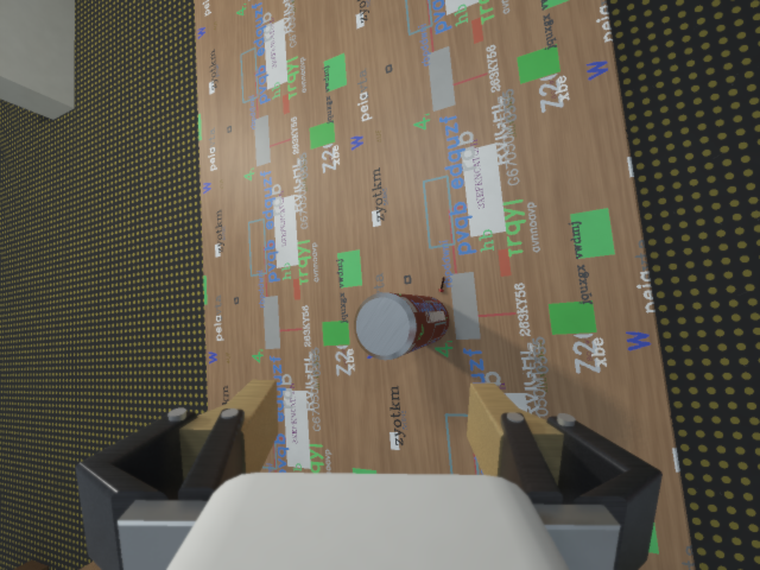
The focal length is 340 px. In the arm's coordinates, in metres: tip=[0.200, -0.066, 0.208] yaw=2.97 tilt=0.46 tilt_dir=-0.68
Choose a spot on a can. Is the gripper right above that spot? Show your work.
Can: pixel (399, 323)
Where the gripper would land: (470, 341)
Gap right in the image ≈ -0.034 m
Gap up in the image ≈ 0.025 m
Image right, in the arm's axes = (cos(yaw), sin(yaw)) = (cos(2.97), sin(2.97)) = (-0.985, 0.171)
Image up, in the arm's axes = (-sin(yaw), cos(yaw)) = (-0.171, -0.985)
Move = gap right × image right + gap up × image up = -0.034 × (-0.985, 0.171) + 0.025 × (-0.171, -0.985) = (0.029, -0.030) m
Goal = tip + move = (0.200, -0.066) + (0.029, -0.030) = (0.229, -0.096) m
Length of the move = √(0.029² + (-0.030)²) = 0.042 m
Lined up (within 0.02 m)? 0.042 ≥ 0.02, so no
